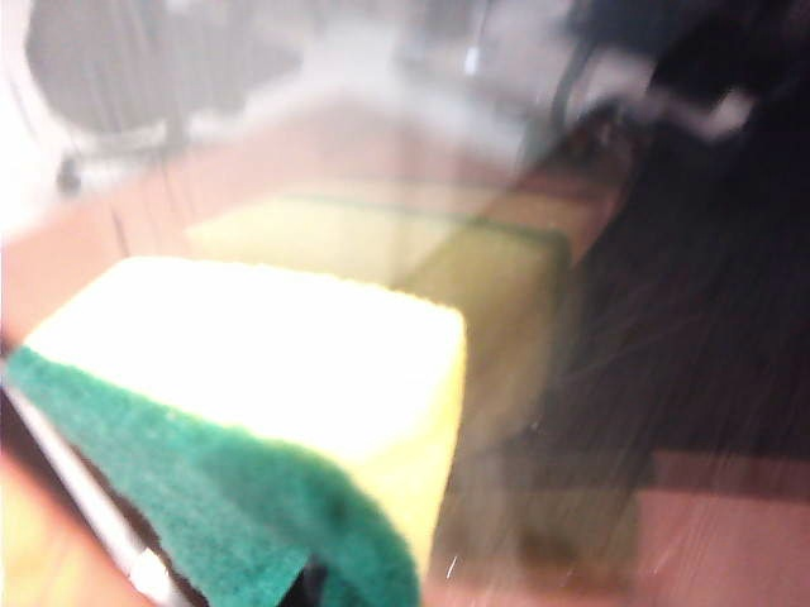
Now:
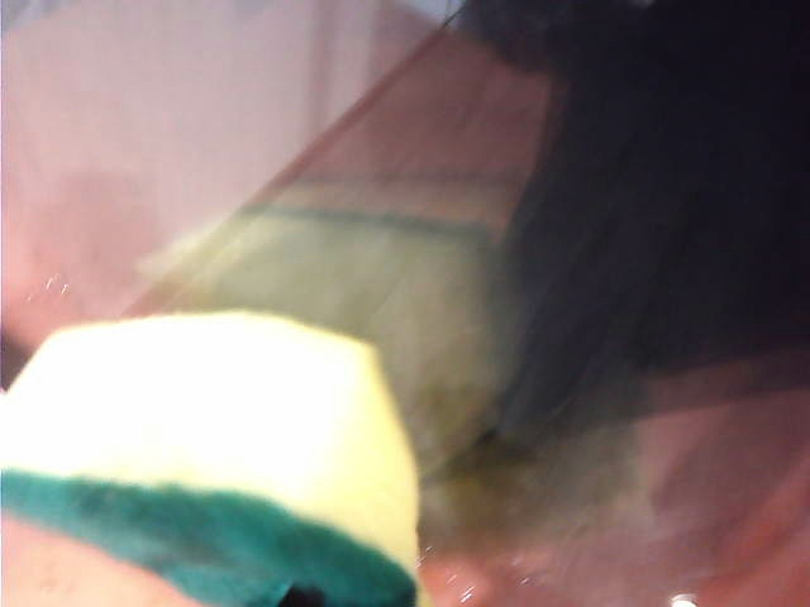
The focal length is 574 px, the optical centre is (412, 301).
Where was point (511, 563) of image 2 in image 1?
out of view
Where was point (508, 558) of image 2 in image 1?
out of view
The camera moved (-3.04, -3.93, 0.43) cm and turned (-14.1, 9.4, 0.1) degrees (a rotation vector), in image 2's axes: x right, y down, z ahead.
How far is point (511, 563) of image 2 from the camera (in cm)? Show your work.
In image 1: out of view, so can't triangulate
Depth by eye ≈ 32.5 cm
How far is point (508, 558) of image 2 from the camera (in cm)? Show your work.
In image 1: out of view, so can't triangulate
Depth by eye ≈ 32.6 cm
